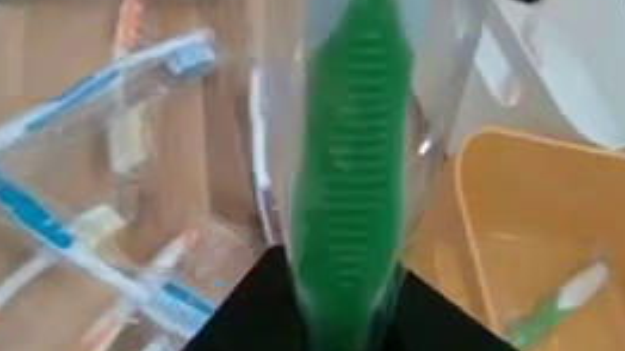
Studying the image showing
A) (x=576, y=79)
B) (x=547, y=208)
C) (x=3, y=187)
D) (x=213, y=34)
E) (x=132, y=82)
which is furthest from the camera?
(x=576, y=79)

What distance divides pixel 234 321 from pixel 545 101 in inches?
13.22

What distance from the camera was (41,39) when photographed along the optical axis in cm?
33.5

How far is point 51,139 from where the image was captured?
0.996 ft

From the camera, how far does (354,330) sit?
0.084 metres

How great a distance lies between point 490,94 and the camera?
1.357 ft

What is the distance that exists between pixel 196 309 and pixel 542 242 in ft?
0.776

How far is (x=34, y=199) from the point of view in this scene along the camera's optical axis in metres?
0.286

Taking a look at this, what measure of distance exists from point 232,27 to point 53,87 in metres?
0.111

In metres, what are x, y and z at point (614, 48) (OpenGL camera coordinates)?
(0.205, 0.087, -0.541)

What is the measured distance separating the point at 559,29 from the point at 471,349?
0.515m

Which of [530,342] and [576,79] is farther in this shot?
[576,79]

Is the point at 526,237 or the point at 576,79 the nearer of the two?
the point at 526,237

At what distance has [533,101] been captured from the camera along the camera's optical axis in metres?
0.395

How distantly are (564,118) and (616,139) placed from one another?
15.3 centimetres

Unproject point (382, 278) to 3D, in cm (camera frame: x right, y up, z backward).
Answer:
(0.7, -1.0, -8.0)

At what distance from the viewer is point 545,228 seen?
44.3 cm

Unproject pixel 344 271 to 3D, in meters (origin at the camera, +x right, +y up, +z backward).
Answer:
(0.003, -0.010, -0.079)

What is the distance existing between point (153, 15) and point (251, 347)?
12.71 inches

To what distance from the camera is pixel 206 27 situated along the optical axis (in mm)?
392

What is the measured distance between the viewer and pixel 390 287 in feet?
0.270

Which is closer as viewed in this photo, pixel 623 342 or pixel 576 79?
pixel 623 342

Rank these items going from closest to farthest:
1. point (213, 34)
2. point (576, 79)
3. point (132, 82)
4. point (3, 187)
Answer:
1. point (3, 187)
2. point (132, 82)
3. point (213, 34)
4. point (576, 79)
